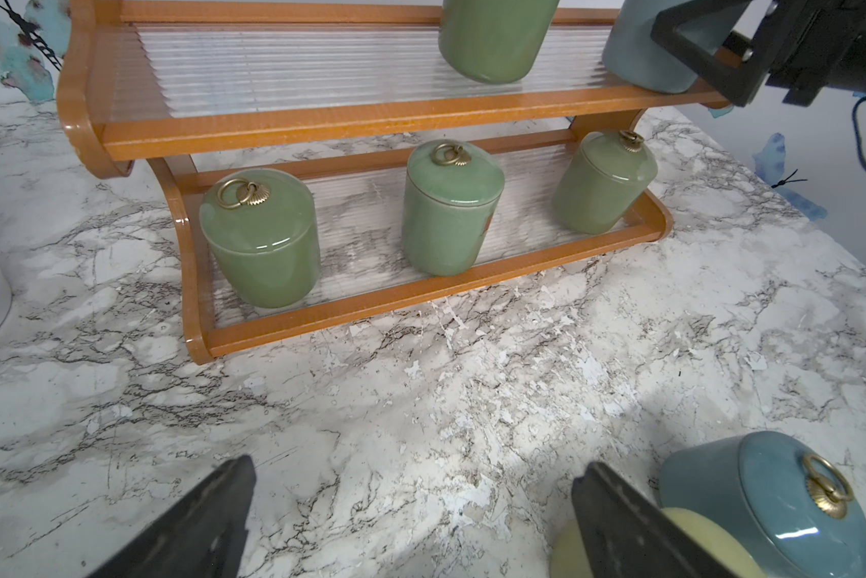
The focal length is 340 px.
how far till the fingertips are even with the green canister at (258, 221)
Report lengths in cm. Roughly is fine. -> ~15 cm
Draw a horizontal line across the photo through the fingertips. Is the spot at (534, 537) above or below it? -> Below
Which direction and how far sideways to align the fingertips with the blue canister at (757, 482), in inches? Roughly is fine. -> Right: 8 in
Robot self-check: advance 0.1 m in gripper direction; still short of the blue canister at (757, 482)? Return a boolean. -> False
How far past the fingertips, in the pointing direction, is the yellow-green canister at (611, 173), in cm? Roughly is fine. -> ~27 cm
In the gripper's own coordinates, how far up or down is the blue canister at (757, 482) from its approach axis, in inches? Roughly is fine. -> Down: 4 in
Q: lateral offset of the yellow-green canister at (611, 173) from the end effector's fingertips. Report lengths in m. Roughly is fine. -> Right: 0.19 m
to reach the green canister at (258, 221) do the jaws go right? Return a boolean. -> False
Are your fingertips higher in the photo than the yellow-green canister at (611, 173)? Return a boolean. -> False
